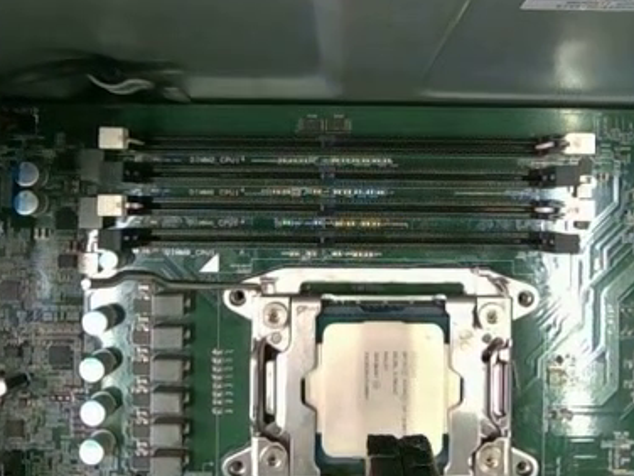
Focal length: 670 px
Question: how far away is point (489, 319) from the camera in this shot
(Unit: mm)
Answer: 213 millimetres.

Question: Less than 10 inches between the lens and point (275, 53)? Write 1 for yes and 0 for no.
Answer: 1

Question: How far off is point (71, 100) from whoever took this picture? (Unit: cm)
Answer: 21.9 centimetres.

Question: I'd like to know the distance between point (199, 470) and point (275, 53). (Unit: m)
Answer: 0.138 metres.

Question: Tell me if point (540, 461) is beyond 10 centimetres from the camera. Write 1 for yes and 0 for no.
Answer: 1

